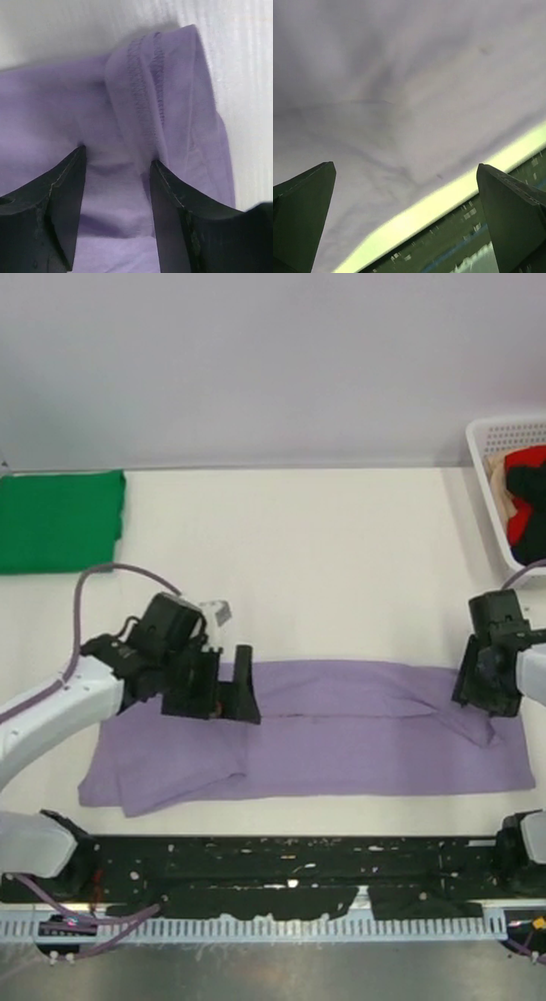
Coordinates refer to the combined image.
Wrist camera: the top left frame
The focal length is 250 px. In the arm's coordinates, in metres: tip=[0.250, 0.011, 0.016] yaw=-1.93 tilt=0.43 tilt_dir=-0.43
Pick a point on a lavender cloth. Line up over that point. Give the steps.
Lavender cloth: at (23, 119)
Going straight down, the gripper lands at: (118, 163)
Offset right in the picture ≈ -0.055 m
Offset up in the picture ≈ 0.029 m
Picture right, in the arm's axes = (cos(yaw), sin(yaw)) = (cos(-1.93), sin(-1.93)) = (-0.352, -0.936)
Picture up, in the arm's axes = (-sin(yaw), cos(yaw)) = (0.936, -0.352)
Move = offset right · picture right + offset up · picture up = -0.055 · (-0.352, -0.936) + 0.029 · (0.936, -0.352) = (0.047, 0.041) m
New position = tip + move = (0.250, 0.011) + (0.047, 0.041) = (0.297, 0.052) m
Length of the move = √(0.047² + 0.041²) = 0.062 m
Lined up before the move (within 0.02 m)? 0.062 ≥ 0.02, so no
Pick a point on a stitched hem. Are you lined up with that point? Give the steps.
Stitched hem: at (145, 74)
Going straight down, the gripper lands at: (118, 163)
Offset right in the picture ≈ 0.013 m
Offset up in the picture ≈ 0.056 m
Picture right, in the arm's axes = (cos(yaw), sin(yaw)) = (cos(-1.93), sin(-1.93)) = (-0.352, -0.936)
Picture up, in the arm's axes = (-sin(yaw), cos(yaw)) = (0.936, -0.352)
Move = offset right · picture right + offset up · picture up = 0.013 · (-0.352, -0.936) + 0.056 · (0.936, -0.352) = (0.048, -0.032) m
New position = tip + move = (0.250, 0.011) + (0.048, -0.032) = (0.298, -0.021) m
Length of the move = √(0.048² + (-0.032)²) = 0.058 m
Lined up (within 0.02 m)? 0.058 ≥ 0.02, so no
